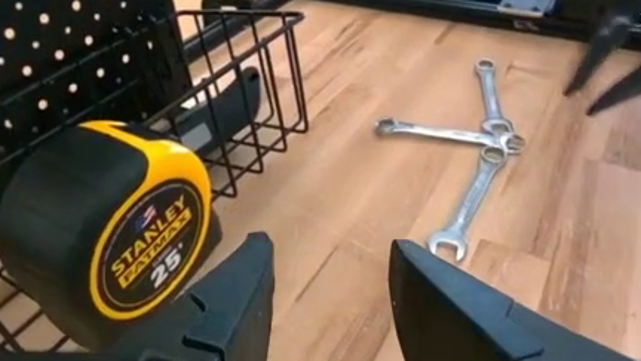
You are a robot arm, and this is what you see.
> camera to the point at column 370, row 27 distance pls
Use cm.
In camera coordinates, the point at column 370, row 27 has a depth of 60.9 cm.
> What's the depth to the point at column 327, row 80? Use cm.
From where the picture was taken, the point at column 327, row 80 is about 50.8 cm away.
> Estimate the distance from the camera to the point at column 564, row 239. Use cm.
Along the camera's viewing axis, the point at column 564, row 239 is 32.8 cm out.
